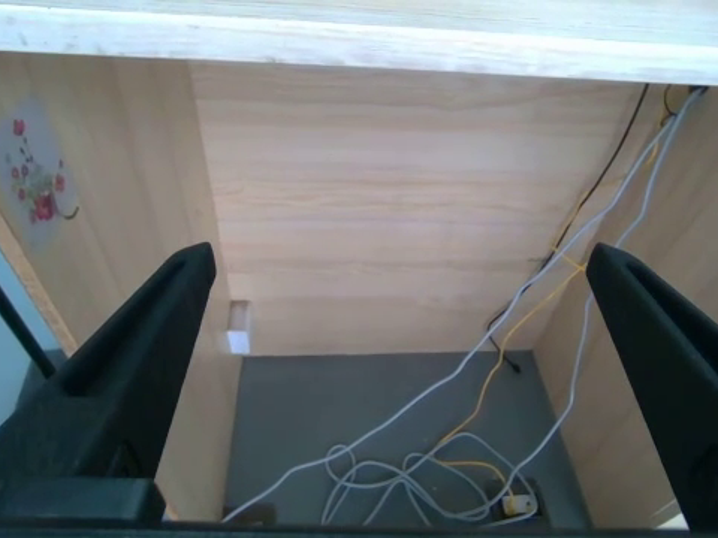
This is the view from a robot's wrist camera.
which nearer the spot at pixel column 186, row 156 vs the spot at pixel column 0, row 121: the spot at pixel column 0, row 121
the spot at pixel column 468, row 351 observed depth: 1.25 metres
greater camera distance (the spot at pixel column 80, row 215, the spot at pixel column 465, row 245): the spot at pixel column 465, row 245
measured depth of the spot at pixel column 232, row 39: 0.22 metres
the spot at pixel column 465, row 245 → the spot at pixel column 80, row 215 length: 0.73 metres
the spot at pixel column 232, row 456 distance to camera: 1.05 metres
